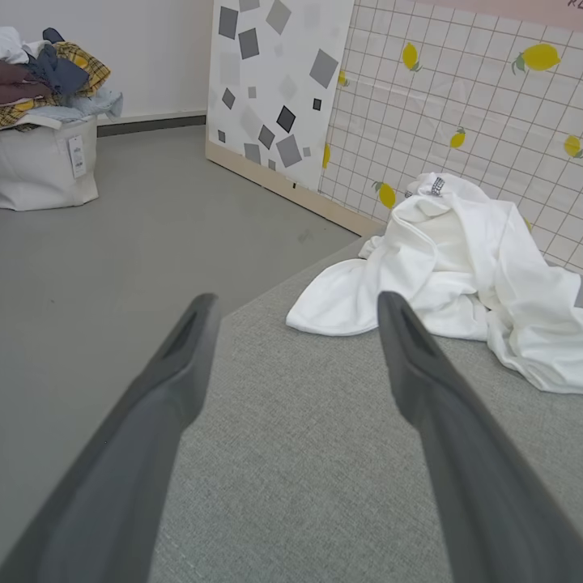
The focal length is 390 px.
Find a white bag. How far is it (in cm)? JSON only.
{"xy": [19, 163], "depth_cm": 102.8}
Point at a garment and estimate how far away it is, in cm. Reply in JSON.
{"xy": [4, 83], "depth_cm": 91.0}
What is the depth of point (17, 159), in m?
1.02
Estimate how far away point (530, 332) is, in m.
0.28
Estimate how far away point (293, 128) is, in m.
1.24
